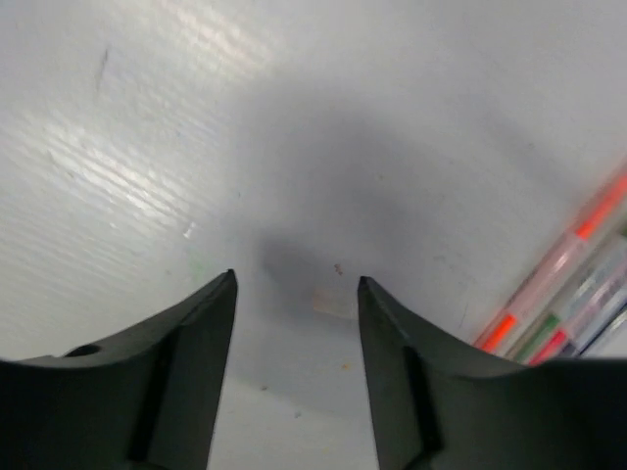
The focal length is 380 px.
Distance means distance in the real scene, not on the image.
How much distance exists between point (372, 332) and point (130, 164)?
0.116 meters

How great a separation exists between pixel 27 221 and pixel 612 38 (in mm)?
255

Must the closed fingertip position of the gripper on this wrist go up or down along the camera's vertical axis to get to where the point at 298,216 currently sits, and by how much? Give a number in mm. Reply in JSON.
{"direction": "up", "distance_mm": 27}

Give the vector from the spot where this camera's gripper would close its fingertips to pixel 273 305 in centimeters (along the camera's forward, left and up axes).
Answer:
(3.4, 1.2, -1.5)

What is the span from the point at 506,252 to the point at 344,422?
12.5 centimetres

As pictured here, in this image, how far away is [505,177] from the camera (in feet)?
0.565

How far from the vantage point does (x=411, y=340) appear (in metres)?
0.085

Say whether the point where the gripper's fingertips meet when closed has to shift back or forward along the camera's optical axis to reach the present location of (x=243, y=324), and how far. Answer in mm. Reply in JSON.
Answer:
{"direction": "forward", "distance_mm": 36}

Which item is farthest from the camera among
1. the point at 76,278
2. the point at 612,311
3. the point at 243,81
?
the point at 612,311

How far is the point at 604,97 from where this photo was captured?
16.4 cm

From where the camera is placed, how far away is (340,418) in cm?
21.1

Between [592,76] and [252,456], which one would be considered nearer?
[592,76]

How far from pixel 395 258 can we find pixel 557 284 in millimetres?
86

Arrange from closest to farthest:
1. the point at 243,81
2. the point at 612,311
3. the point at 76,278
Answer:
the point at 243,81, the point at 76,278, the point at 612,311

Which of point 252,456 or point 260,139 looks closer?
point 260,139

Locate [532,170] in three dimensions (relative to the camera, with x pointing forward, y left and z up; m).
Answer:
(0.172, -0.100, 0.030)

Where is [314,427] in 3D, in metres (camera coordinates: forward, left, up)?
(0.211, -0.002, -0.105)

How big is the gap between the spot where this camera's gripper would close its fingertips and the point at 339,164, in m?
0.054

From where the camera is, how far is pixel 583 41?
0.509 ft

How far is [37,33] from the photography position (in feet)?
0.453

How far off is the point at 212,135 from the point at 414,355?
4.69 inches

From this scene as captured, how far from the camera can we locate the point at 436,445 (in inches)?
2.59

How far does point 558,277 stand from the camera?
0.623 feet

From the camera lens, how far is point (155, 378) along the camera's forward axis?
0.260 feet

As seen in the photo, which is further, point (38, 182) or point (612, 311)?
point (612, 311)

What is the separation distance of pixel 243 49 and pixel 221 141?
0.118 feet

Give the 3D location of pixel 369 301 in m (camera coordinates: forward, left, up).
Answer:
(0.135, -0.020, -0.022)
